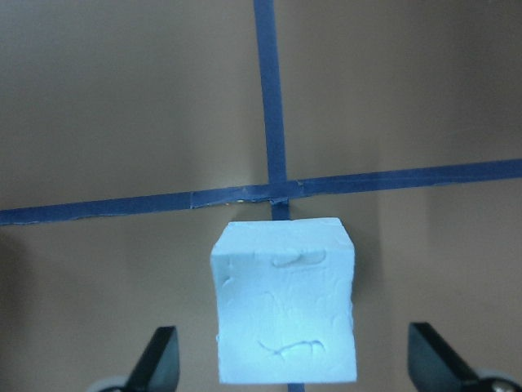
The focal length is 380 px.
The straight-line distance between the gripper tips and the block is 1.1 inches.
